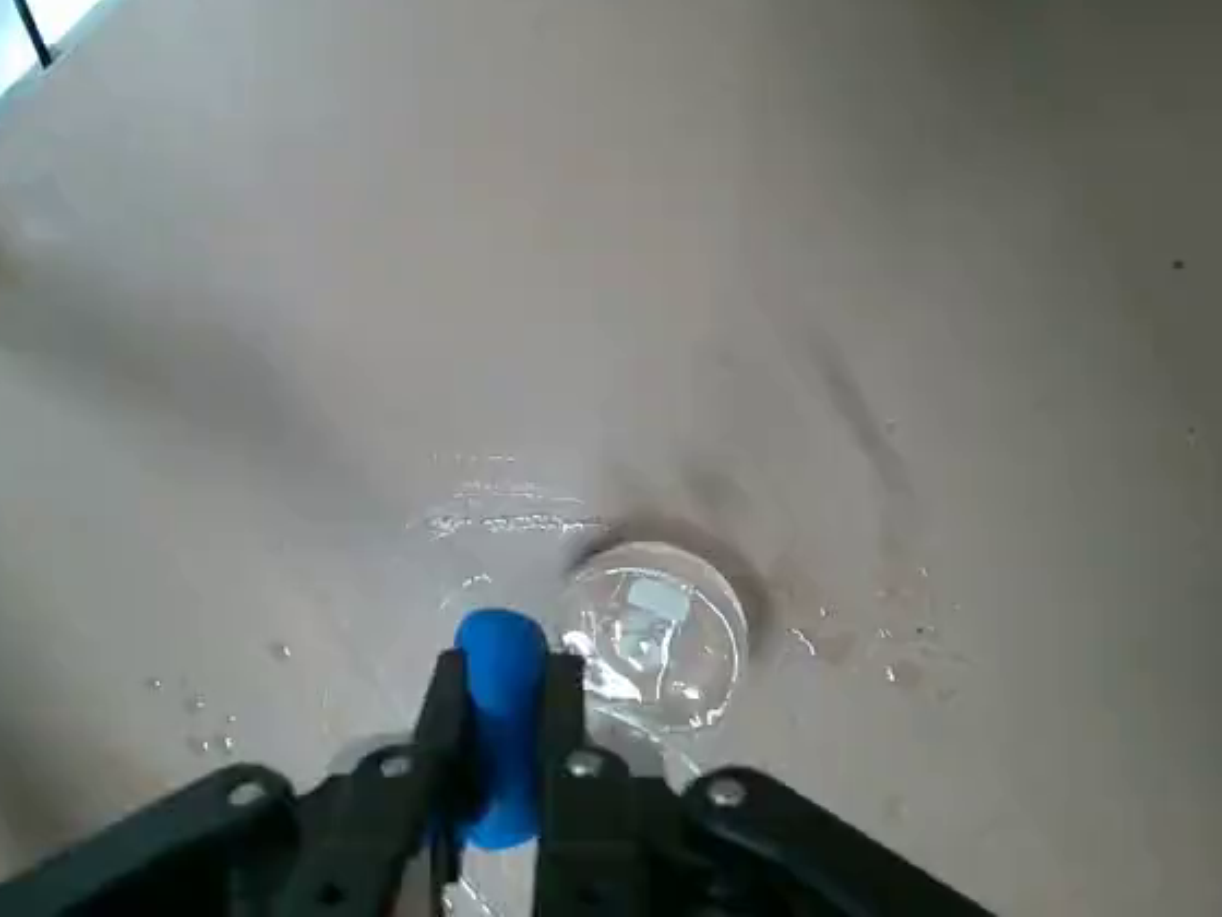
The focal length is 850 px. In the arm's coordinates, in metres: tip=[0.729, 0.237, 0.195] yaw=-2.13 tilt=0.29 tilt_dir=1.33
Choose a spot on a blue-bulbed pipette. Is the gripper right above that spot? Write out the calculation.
Blue-bulbed pipette: pixel (498, 710)
Spot straight below the gripper: (671, 439)
Error right in the image ≈ 0.004 m
Error up in the image ≈ 0.008 m (measured in the arm's xy plane; from this camera angle, the point appears below the landing spot)
Image right, in the arm's axes = (cos(yaw), sin(yaw)) = (cos(-2.13), sin(-2.13)) = (-0.531, -0.848)
Image up, in the arm's axes = (-sin(yaw), cos(yaw)) = (0.848, -0.531)
Move = error right · image right + error up · image up = 0.004 · (-0.531, -0.848) + 0.008 · (0.848, -0.531) = (0.005, -0.008) m
New position = tip + move = (0.729, 0.237) + (0.005, -0.008) = (0.734, 0.229) m
Distance to move = √(0.005² + (-0.008)²) = 0.009 m
Lined up (within 0.02 m)? 0.009 < 0.02, so yes
